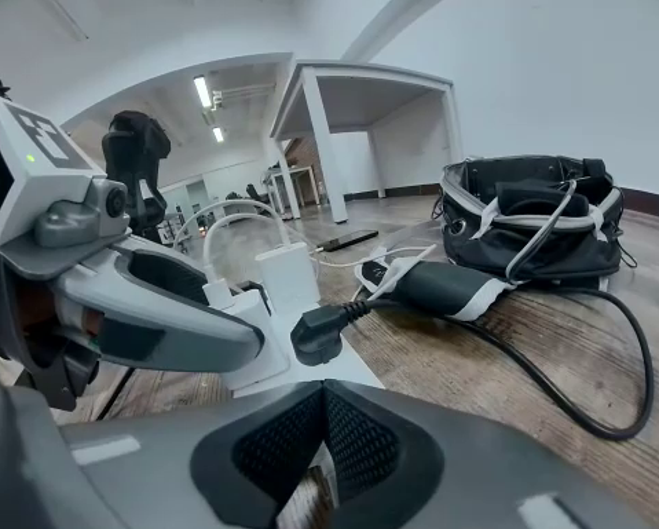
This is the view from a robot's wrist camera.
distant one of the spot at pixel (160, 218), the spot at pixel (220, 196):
spot at pixel (220, 196)
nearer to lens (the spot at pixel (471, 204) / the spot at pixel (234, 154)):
spot at pixel (471, 204)
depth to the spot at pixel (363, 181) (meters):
2.35
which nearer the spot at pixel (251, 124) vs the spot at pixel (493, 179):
spot at pixel (493, 179)
